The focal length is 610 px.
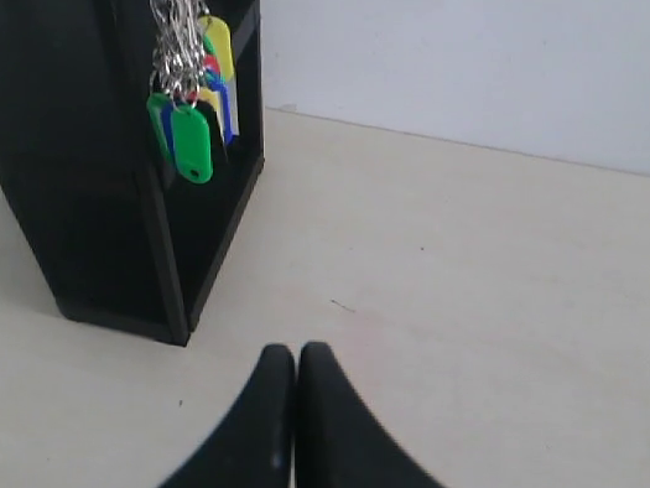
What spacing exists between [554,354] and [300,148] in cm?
32.1

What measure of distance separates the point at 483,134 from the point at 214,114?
0.40 metres

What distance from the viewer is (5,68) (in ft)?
1.37

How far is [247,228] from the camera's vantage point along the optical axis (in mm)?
568

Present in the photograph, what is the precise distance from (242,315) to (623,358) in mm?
304

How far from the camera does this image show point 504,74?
1.933 ft

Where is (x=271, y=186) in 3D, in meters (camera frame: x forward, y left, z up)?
(0.608, 0.053, 0.058)

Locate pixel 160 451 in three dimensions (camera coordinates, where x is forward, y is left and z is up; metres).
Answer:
(0.425, 0.114, -0.143)

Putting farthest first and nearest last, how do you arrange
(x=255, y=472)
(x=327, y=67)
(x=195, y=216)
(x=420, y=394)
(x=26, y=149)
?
1. (x=327, y=67)
2. (x=195, y=216)
3. (x=420, y=394)
4. (x=26, y=149)
5. (x=255, y=472)

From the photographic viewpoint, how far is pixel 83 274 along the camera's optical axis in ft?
1.65

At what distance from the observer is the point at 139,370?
0.46 m

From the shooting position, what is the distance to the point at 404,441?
0.44m

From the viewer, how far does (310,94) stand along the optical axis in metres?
0.66

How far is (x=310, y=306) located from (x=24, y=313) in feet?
0.76

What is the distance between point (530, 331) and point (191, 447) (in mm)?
281

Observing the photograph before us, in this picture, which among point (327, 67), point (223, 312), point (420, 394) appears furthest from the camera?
point (327, 67)

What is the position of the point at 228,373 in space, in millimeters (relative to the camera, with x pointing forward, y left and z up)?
(467, 74, -99)

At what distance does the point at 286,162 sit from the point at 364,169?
8.1cm

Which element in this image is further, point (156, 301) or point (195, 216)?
point (195, 216)

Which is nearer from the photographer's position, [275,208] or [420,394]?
[420,394]

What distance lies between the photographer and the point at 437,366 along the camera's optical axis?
1.579ft

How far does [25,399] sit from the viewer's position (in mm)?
444

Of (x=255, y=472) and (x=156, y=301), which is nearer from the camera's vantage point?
(x=255, y=472)
